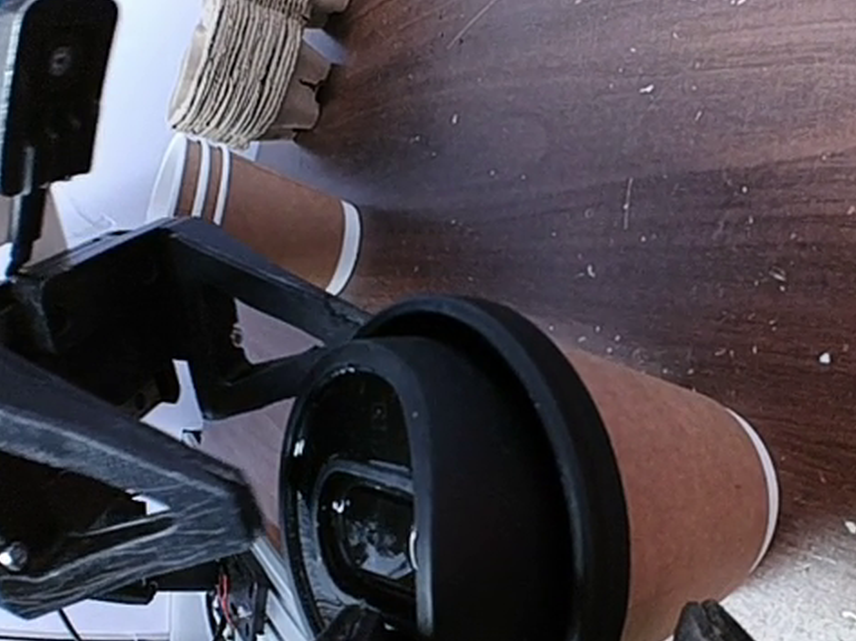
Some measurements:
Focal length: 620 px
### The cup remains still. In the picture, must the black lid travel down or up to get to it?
Up

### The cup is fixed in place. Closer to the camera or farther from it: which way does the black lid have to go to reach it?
Farther

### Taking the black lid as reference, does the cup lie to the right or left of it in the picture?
Left

